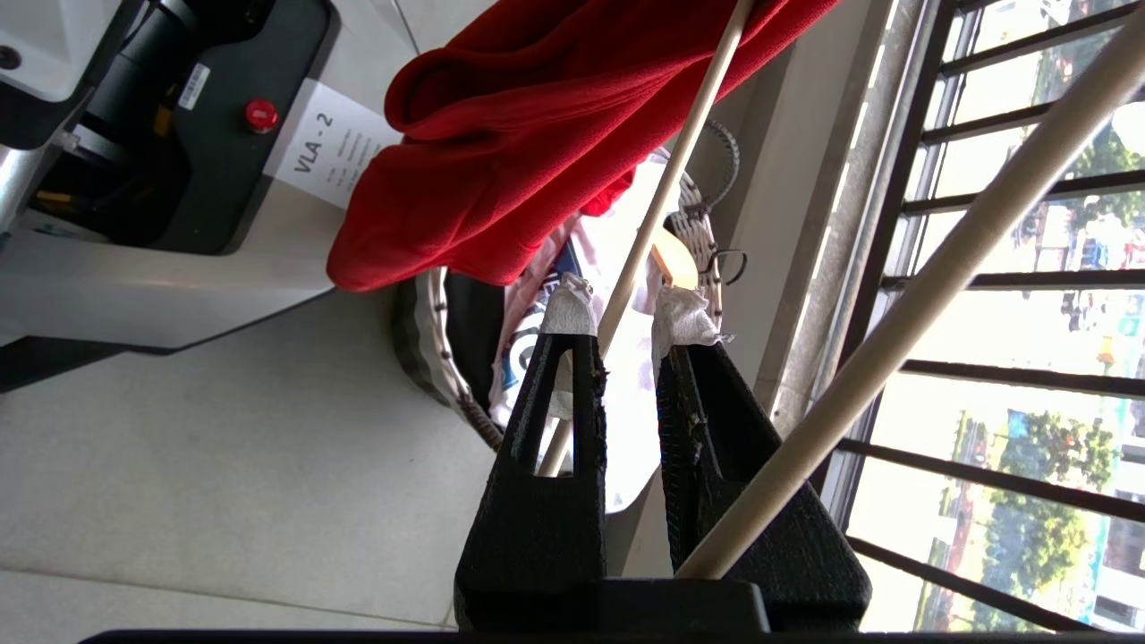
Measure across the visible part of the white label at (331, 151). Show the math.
Real size ≈ 10.1 cm
Endpoints: (312, 194), (355, 102)
Size in pixels = √((355 − 312)² + (194 − 102)²) = 102 px
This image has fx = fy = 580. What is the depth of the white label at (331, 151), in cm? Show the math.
Distance = focal length × real size / size in pixels = 580 × 10.1 / 102 = 57.4 cm
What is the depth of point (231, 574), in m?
0.73
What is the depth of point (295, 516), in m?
0.77
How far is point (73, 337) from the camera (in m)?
0.47
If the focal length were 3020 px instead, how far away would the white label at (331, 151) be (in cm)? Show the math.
Distance = focal length × real size / size in pixels = 3020 × 10.1 / 102 = 299.0 cm
